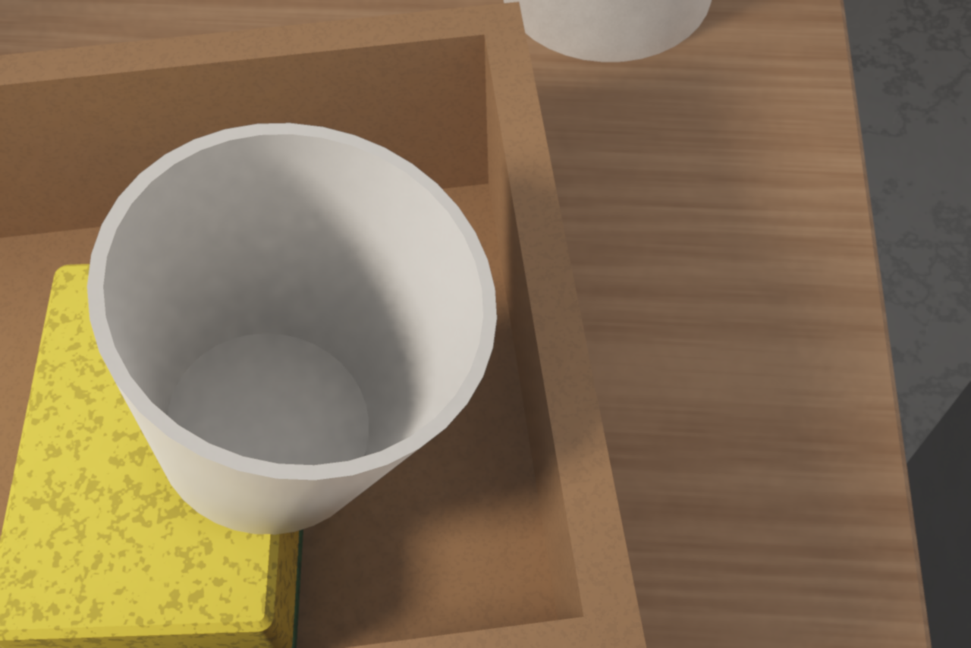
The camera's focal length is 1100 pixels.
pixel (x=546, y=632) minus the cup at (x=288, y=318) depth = -66mm
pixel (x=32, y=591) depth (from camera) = 280mm
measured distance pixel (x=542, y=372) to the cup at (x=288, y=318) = 77mm
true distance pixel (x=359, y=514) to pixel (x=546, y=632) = 104mm
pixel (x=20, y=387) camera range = 352mm
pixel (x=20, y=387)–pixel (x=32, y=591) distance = 93mm
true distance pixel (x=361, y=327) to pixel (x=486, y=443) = 66mm
